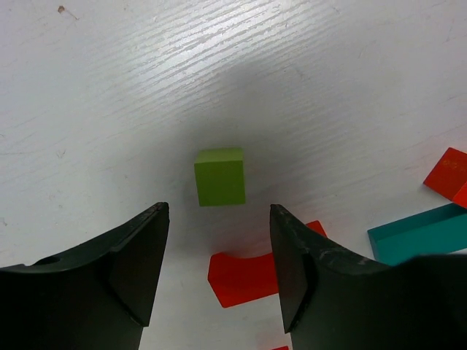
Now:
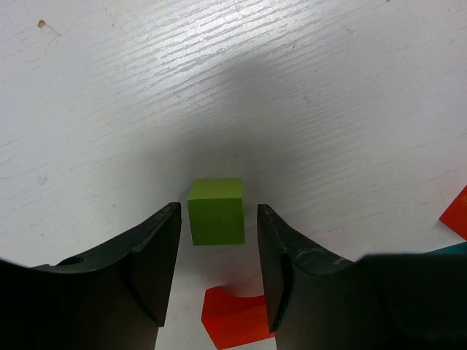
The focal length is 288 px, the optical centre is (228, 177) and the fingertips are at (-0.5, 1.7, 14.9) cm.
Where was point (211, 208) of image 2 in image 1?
[215, 172]
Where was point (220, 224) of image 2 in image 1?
[223, 186]
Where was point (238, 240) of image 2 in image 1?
[240, 201]
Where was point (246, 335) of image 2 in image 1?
[251, 293]
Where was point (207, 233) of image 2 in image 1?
[212, 194]
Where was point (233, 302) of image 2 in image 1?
[239, 264]
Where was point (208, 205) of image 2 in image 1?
[212, 169]
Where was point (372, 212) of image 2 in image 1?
[361, 178]
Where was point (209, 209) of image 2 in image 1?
[212, 172]
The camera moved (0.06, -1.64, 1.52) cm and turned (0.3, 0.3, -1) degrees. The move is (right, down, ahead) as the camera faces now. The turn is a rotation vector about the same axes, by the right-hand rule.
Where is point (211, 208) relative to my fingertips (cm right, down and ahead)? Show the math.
Same point in image 1: (215, 172)
Lens distortion: small
Corrected for the turn = (215, 172) rotated by (-0.3, -0.3, 1) degrees = (214, 173)
Shift in y = 173 - 208 = -35 px
Pixels from centre = 173 - 177 = -4 px
Depth = (focal length * move down - pixels from centre * move ahead) / shift = (288 * (-1.64) - (-4) * 1.52) / (-35) = (-472.32 - (-6.08)) / (-35) = -466.24 / (-35) = 13.3 cm
Right of the camera = (x - centre x) * depth / focal length = (211 - 228) * 13.3 / 288 = -0.8 cm
Down from the camera = (y - centre y) * depth / focal length = (208 - 177) * 13.3 / 288 = 1.4 cm
Offset = (right, down, depth) - fingertips = (-0.8, 1.4, 13.3) - (-0.5, 1.7, 14.9) = (-0.3, -0.3, -1.6) cm
If I closed now, would that point be between the fingertips? maybe
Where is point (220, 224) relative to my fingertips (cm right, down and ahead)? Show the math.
Same point in image 1: (223, 186)
Lens distortion: small
Corrected for the turn = (223, 186) rotated by (-0.3, -0.3, 1) degrees = (221, 187)
Shift in y = 187 - 224 = -37 px
Pixels from centre = 187 - 177 = 10 px
Depth = (focal length * move down - pixels from centre * move ahead) / shift = (288 * (-1.64) - 10 * 1.52) / (-37) = (-472.32 - 15.2) / (-37) = -487.52 / (-37) = 13.2 cm
Right of the camera = (x - centre x) * depth / focal length = (220 - 228) * 13.2 / 288 = -0.4 cm
Down from the camera = (y - centre y) * depth / focal length = (224 - 177) * 13.2 / 288 = 2.2 cm
Offset = (right, down, depth) - fingertips = (-0.4, 2.2, 13.2) - (-0.5, 1.7, 14.9) = (0.1, 0.5, -1.7) cm
If I closed now, would that point be between the fingertips? maybe
